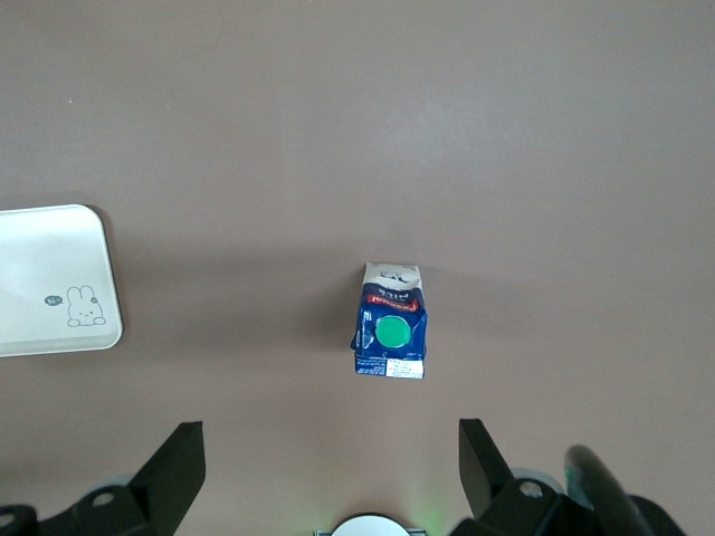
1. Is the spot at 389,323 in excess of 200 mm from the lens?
yes
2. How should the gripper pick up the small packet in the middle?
Close the fingers gently on its left and right sides so the soft-looking packet isn't crushed.
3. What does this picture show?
A small blue and white packet sits on a plain grayish surface between two black gripper fingers, with part of a white tray or lid bearing a bunny drawing at the left.
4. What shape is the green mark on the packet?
A round circle
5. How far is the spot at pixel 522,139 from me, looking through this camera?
approx. 588 mm
